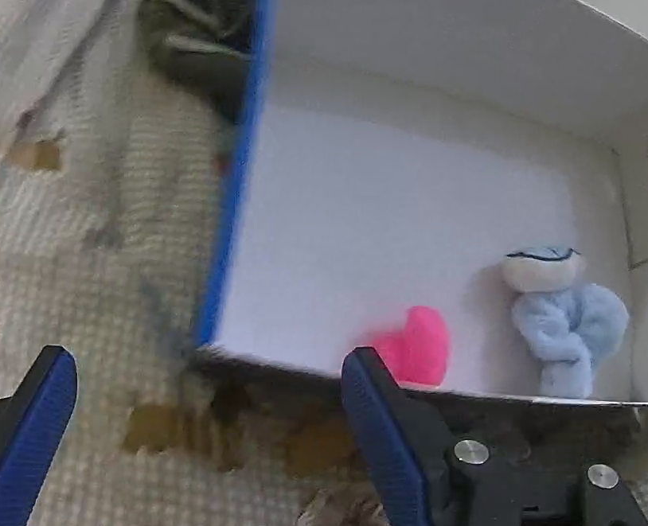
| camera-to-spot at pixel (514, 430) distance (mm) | 275 |
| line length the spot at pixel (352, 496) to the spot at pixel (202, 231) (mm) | 173 |
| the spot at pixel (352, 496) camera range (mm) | 232 |
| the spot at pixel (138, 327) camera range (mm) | 243 |
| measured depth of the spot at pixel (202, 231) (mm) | 284 |
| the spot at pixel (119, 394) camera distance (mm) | 222 |
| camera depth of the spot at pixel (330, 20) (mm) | 289 |
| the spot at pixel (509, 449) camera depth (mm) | 267 |
